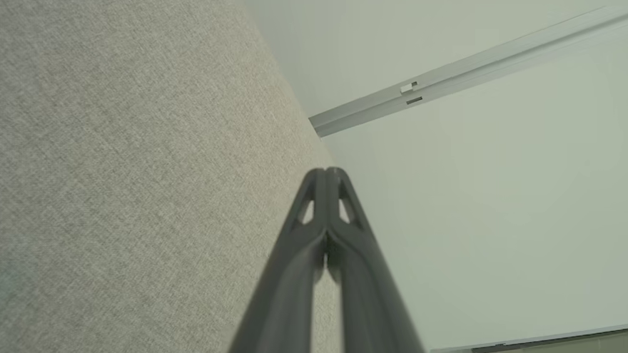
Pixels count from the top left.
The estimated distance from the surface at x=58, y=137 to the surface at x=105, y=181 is 30 mm.
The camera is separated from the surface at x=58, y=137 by 161 mm.
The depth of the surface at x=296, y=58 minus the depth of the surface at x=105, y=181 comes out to 559 mm.
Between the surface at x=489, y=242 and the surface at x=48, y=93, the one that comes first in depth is the surface at x=48, y=93.
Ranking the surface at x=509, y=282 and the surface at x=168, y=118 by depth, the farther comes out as the surface at x=509, y=282.
